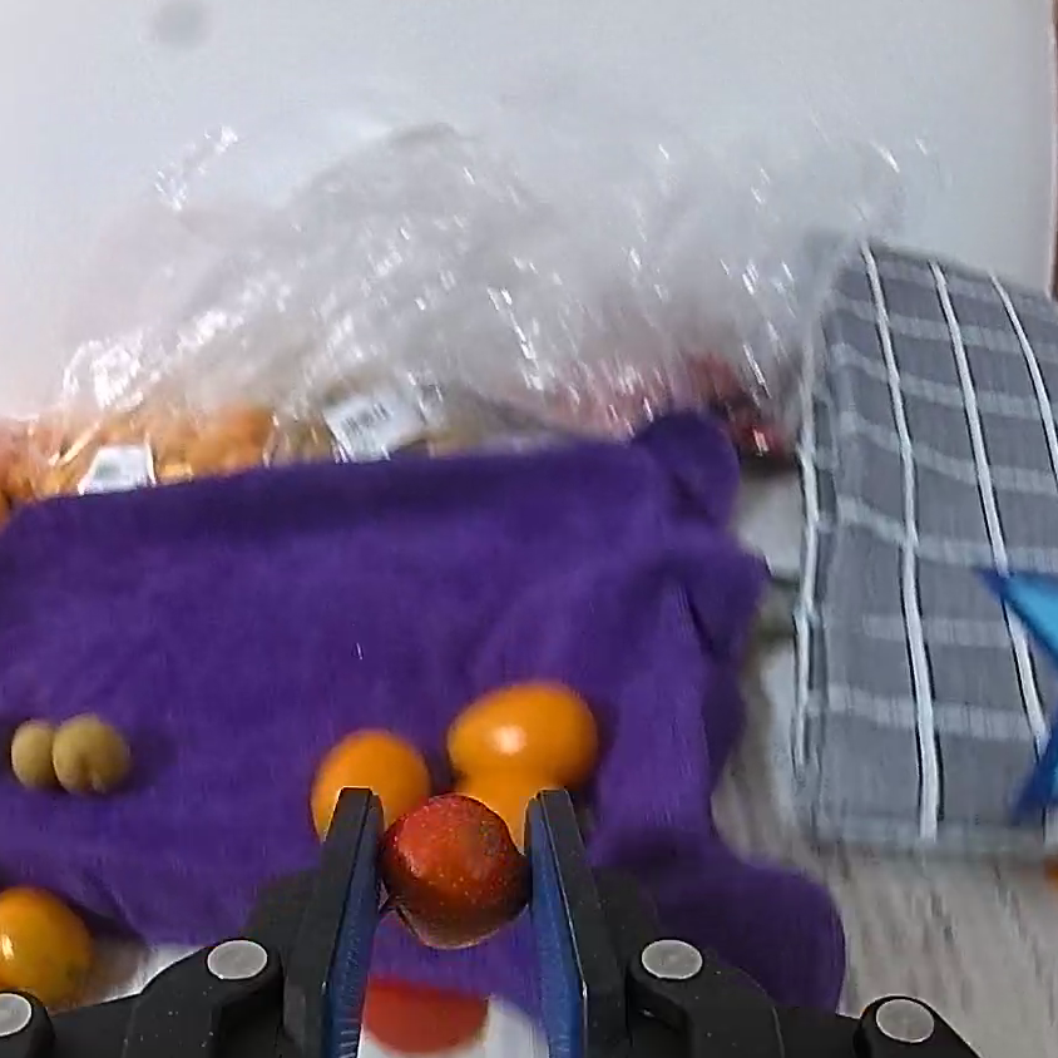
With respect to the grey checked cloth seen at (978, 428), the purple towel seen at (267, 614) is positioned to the left in the frame.
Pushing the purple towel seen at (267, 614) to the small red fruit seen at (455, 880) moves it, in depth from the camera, closer
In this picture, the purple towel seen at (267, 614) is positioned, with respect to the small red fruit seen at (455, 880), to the left.
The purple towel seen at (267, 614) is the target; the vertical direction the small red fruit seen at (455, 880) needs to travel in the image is up.
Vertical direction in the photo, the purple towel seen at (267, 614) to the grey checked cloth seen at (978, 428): up.
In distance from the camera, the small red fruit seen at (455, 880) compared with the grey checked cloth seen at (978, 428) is closer.
